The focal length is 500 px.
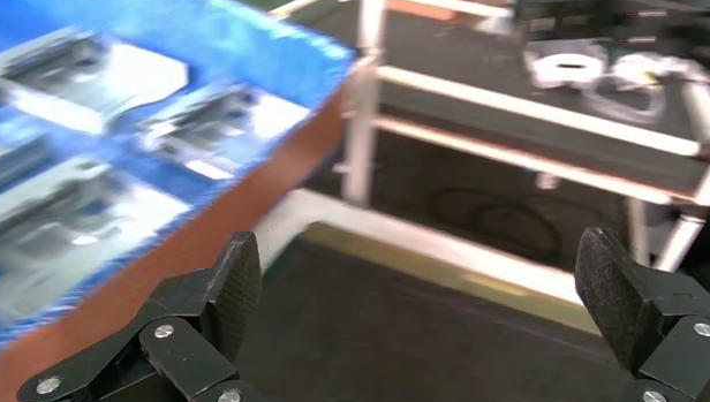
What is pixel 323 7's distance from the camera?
4.953 feet

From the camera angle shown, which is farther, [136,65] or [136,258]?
[136,65]

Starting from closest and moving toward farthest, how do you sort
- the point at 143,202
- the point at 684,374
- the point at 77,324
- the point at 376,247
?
the point at 684,374, the point at 77,324, the point at 143,202, the point at 376,247

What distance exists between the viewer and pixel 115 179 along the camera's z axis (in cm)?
35.2

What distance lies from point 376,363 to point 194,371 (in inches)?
18.08

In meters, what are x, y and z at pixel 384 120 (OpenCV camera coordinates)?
(0.065, -0.171, 1.073)

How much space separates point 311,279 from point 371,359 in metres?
0.132

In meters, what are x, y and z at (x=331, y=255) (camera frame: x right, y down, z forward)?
(-0.029, 0.070, 0.650)

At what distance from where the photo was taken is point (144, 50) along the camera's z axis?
50.8cm

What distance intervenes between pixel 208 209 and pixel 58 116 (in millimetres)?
234

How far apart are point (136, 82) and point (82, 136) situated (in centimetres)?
9.3

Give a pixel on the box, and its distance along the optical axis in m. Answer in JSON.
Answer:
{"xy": [187, 23], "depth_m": 0.475}

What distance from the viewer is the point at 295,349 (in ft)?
1.747

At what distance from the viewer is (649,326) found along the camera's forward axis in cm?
11.2

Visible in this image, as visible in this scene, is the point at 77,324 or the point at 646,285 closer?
the point at 646,285

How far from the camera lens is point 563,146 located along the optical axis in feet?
3.380

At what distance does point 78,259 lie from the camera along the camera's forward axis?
0.302 m

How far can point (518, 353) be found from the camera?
0.550 metres
